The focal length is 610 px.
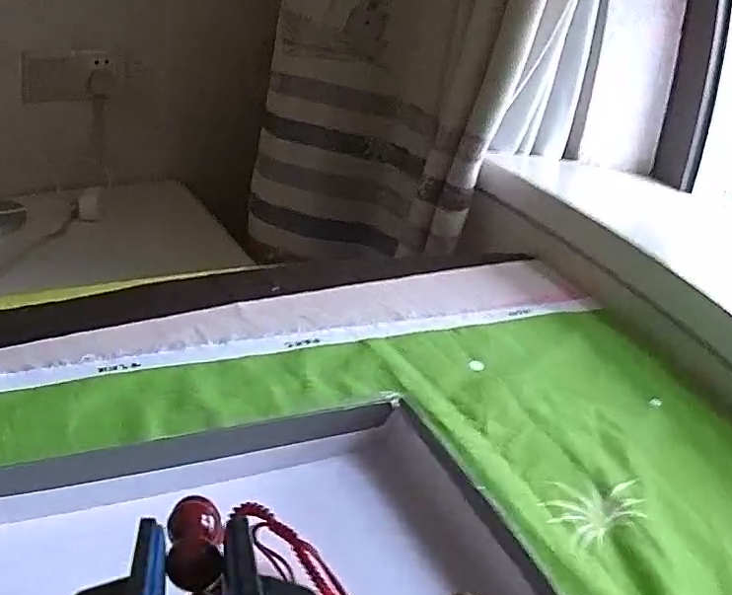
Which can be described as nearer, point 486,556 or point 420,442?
point 486,556

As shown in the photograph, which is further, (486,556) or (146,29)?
(146,29)

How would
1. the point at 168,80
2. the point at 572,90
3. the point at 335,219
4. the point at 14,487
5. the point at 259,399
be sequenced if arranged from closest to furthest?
the point at 14,487
the point at 259,399
the point at 572,90
the point at 335,219
the point at 168,80

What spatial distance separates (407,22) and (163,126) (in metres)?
0.478

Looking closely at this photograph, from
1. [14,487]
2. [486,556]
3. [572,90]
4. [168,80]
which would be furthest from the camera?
[168,80]

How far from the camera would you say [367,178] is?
81.4 cm

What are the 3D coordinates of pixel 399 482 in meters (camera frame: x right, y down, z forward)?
(0.018, 0.087, 0.285)

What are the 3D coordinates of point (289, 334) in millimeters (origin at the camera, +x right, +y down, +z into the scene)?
(-49, 24, 391)

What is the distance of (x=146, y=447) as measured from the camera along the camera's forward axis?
0.774 feet

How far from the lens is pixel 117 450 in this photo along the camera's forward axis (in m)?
0.230

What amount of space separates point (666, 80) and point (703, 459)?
2.185ft

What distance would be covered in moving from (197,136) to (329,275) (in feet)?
2.175

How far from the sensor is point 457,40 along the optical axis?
24.86 inches

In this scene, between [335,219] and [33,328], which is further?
[335,219]

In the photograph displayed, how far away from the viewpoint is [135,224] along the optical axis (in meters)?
0.846

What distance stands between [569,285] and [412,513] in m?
0.368

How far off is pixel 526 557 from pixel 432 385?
0.513ft

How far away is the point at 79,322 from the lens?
0.354m

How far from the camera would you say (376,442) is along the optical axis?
0.298 metres

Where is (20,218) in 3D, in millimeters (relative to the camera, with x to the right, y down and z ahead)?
(-504, -133, 799)

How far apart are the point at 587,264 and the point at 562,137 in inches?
10.42

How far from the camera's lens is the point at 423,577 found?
0.791 feet

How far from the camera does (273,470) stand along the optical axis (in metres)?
0.274
